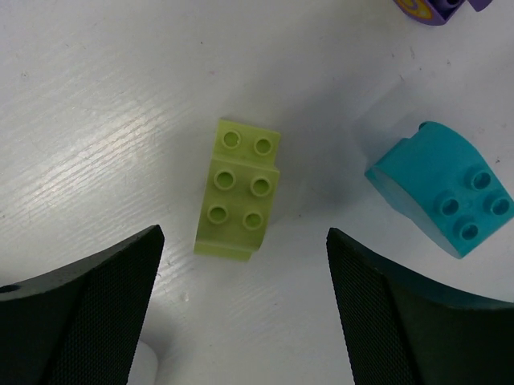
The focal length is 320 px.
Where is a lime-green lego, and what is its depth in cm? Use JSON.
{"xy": [238, 190], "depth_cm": 13.6}
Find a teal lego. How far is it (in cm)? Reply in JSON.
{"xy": [446, 188], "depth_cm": 12.6}
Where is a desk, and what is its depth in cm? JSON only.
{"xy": [97, 96], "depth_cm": 15.6}
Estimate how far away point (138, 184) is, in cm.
17.0
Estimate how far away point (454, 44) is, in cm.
16.6
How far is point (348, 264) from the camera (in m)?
0.119
